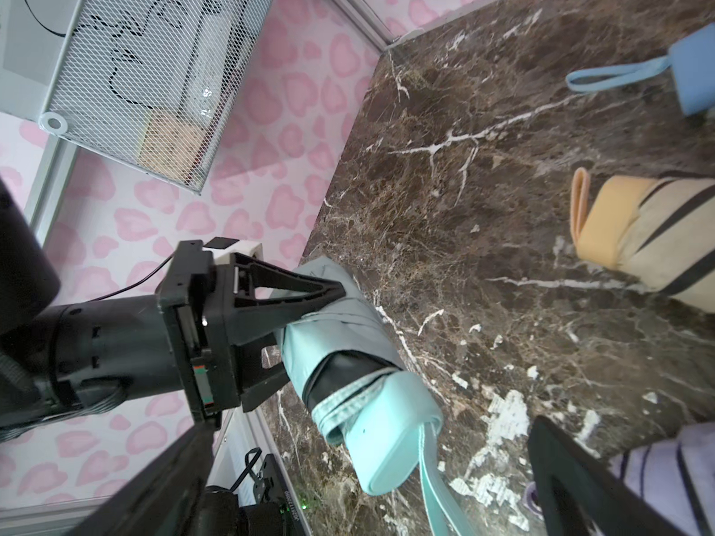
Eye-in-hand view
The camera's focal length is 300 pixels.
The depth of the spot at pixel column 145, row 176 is 500 mm.
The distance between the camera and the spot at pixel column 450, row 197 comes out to 373 mm.
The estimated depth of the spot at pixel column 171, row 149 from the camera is 413 mm.
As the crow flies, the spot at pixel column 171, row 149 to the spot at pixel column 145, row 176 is 131 mm.
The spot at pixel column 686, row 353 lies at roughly 191 mm from the camera.
